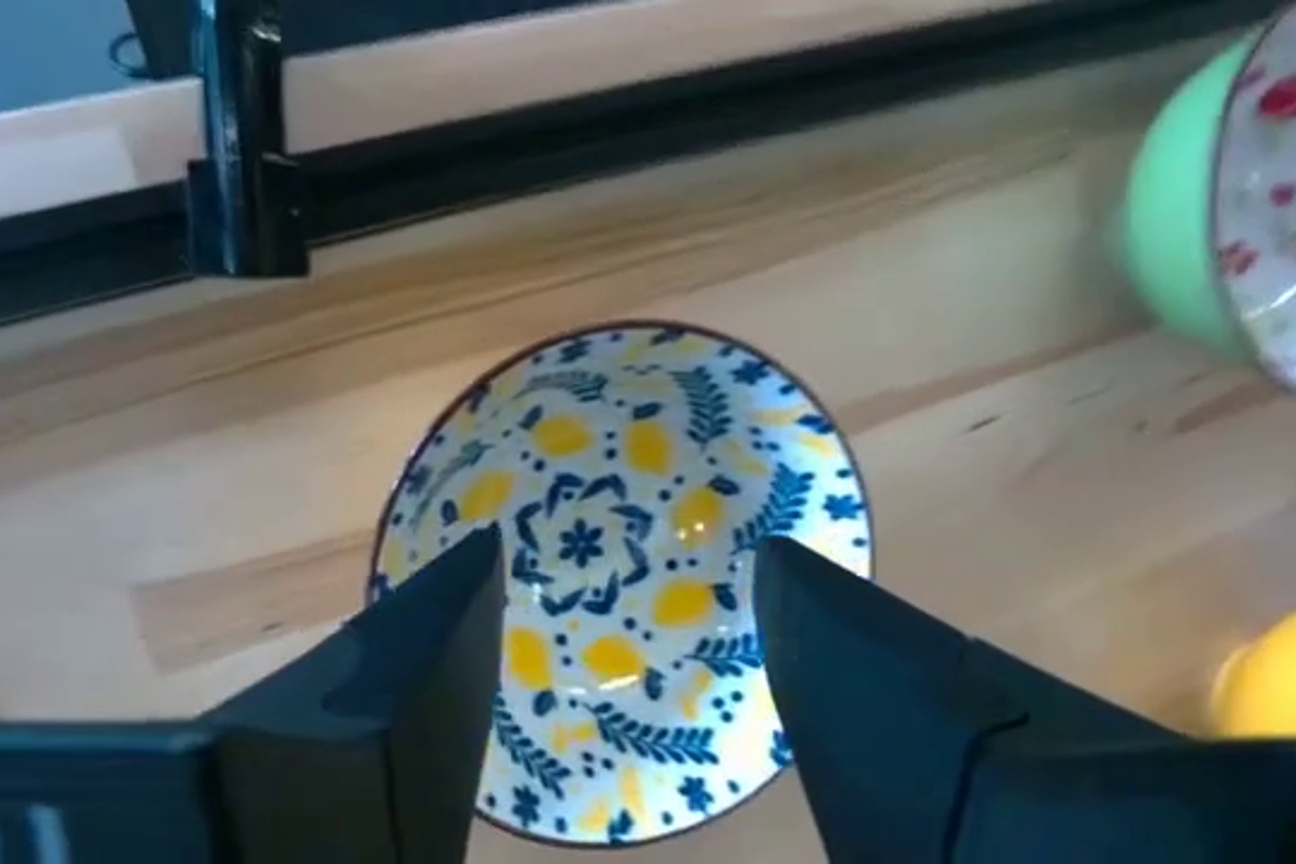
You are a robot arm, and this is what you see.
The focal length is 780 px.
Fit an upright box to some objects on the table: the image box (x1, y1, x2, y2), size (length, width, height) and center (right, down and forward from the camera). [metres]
- yellow object: [583, 636, 646, 684]; [0.015, 0.010, 0.018]; [-0.012, 0.063, 0.221] m

